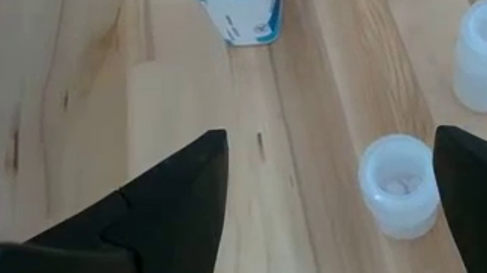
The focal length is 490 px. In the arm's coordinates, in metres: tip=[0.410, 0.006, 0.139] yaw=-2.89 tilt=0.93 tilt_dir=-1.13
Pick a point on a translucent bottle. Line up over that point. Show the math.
Translucent bottle: at (402, 184)
Going straight down, the gripper lands at: (383, 263)
Gap right in the picture ≈ 0.014 m
Gap up in the picture ≈ 0.019 m
Picture right, in the arm's axes = (cos(yaw), sin(yaw)) = (cos(-2.89), sin(-2.89)) = (-0.969, -0.249)
Picture up, in the arm's axes = (-sin(yaw), cos(yaw)) = (0.249, -0.969)
Move = gap right · picture right + gap up · picture up = 0.014 · (-0.969, -0.249) + 0.019 · (0.249, -0.969) = (-0.009, -0.022) m
Target = tip + move = (0.410, 0.006) + (-0.009, -0.022) = (0.401, -0.016) m
Length of the move = √((-0.009)² + (-0.022)²) = 0.024 m
Lined up before moving (within 0.02 m)? 0.024 ≥ 0.02, so no
